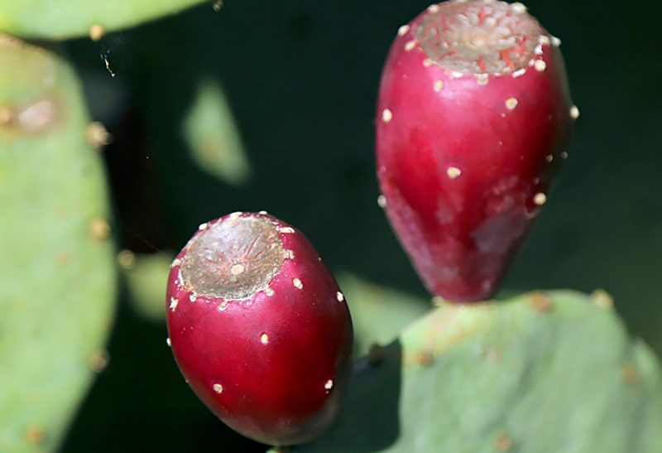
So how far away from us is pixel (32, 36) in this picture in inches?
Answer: Approx. 13.7 inches.
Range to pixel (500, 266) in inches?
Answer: Approx. 14.5 inches.
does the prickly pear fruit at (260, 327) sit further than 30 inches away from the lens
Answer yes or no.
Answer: No.
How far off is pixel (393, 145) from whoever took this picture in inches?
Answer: Approx. 13.4 inches.
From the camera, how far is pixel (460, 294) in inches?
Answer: Approx. 14.6 inches.
